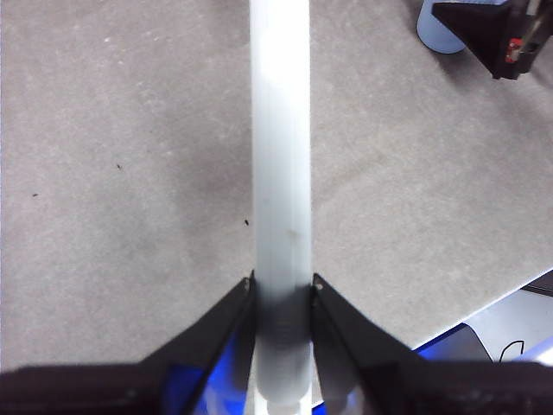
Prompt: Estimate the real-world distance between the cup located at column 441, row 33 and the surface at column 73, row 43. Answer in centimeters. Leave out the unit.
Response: 35.9

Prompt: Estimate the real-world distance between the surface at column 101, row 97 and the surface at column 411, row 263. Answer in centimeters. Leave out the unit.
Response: 32.3

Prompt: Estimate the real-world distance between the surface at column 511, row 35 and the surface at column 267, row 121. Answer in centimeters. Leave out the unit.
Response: 29.7

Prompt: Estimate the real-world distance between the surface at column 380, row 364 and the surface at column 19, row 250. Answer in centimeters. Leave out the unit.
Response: 34.5

